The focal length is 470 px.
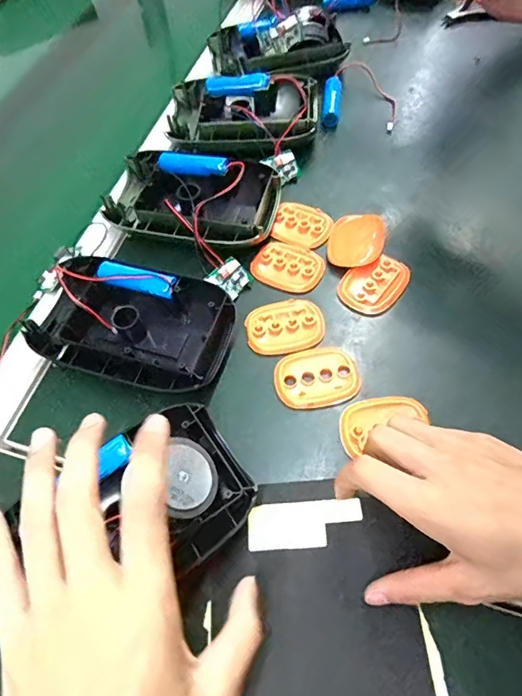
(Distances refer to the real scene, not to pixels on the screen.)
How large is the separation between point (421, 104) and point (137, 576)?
601mm

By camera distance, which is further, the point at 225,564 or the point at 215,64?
the point at 215,64

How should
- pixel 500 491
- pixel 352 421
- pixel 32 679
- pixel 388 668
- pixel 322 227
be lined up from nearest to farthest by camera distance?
pixel 32 679
pixel 500 491
pixel 388 668
pixel 352 421
pixel 322 227

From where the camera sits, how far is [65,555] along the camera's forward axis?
0.201 m

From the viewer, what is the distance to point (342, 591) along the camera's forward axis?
0.286 metres

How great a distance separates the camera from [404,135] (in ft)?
2.027

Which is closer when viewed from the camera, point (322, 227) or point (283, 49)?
point (322, 227)

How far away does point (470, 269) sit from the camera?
2.317ft

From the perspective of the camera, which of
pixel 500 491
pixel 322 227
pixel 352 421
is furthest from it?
pixel 322 227

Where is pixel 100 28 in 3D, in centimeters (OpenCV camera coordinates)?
(-40.0, -79.3, 117.4)

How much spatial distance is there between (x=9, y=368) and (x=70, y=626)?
0.261 m

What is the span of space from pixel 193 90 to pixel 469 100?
1.019 feet

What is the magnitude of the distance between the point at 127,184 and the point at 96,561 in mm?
381

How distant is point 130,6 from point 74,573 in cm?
140.3

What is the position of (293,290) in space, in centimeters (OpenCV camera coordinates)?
(2.8, -4.9, 40.7)

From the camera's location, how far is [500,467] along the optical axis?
0.250 m

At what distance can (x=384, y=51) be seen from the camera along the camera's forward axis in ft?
2.011

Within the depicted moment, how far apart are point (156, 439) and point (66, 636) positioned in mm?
85

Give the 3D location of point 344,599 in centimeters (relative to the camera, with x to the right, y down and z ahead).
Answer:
(5.0, 15.2, 28.5)

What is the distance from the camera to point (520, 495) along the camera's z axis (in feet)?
0.781

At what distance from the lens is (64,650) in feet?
0.615

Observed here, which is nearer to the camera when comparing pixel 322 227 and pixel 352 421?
pixel 352 421

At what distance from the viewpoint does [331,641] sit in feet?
0.910
